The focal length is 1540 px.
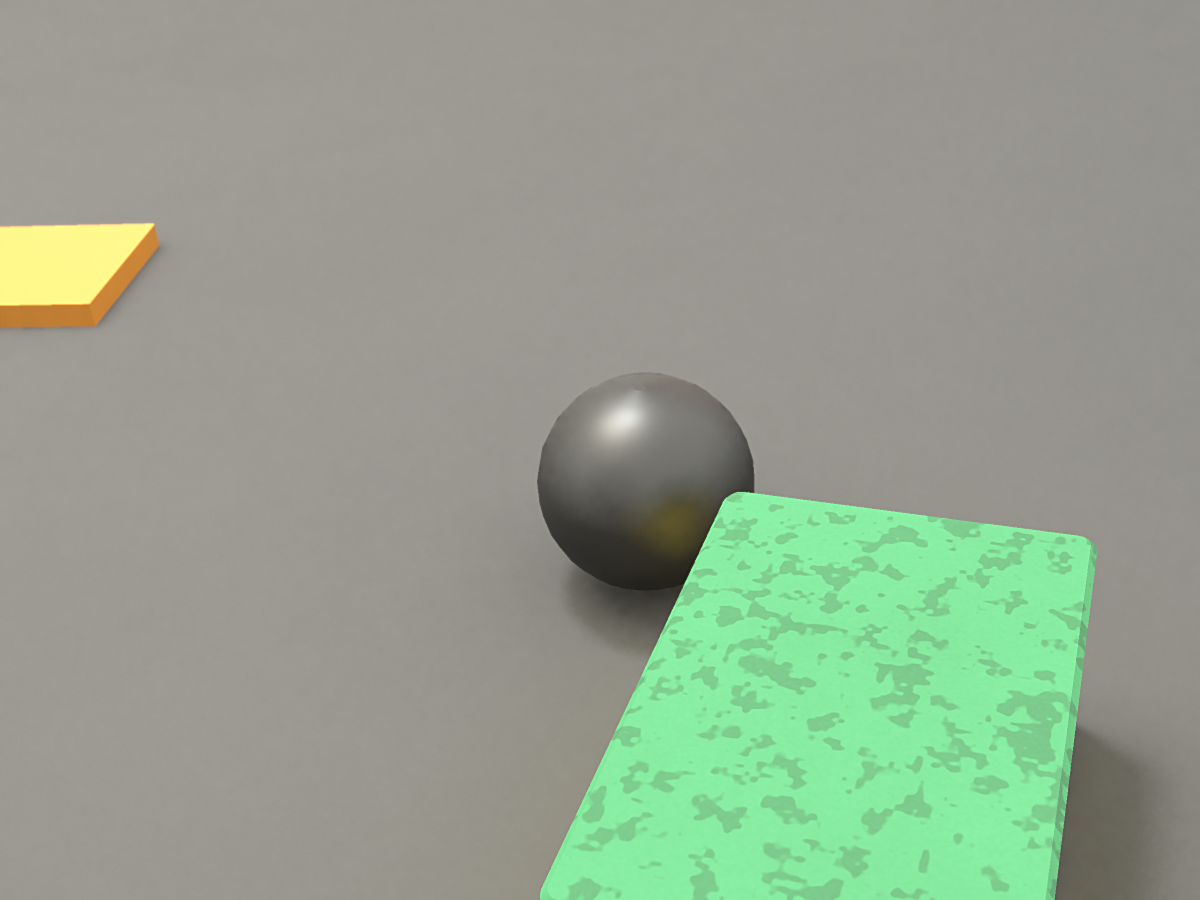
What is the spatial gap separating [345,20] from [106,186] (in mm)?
165

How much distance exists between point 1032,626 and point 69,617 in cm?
18.0

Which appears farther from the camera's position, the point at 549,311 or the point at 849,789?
the point at 549,311

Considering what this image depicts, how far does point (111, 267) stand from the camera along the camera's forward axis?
41.1 centimetres

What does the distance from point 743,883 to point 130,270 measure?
11.63 inches

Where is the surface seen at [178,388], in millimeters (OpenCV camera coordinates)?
(-100, -15, 366)

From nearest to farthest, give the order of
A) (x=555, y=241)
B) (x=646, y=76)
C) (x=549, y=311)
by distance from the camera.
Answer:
(x=549, y=311) < (x=555, y=241) < (x=646, y=76)

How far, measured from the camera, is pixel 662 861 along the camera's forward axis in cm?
18.4

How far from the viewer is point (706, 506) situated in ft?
0.87

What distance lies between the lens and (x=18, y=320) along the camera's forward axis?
0.40m

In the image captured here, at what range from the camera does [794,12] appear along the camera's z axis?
1.891 feet

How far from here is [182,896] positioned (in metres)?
0.23

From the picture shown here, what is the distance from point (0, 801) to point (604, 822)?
0.12m

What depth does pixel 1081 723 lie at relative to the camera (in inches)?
9.88

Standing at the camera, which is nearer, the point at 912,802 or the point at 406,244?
the point at 912,802

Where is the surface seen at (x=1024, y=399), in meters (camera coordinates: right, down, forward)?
(0.092, -0.011, 0.336)

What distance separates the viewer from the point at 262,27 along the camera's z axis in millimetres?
608
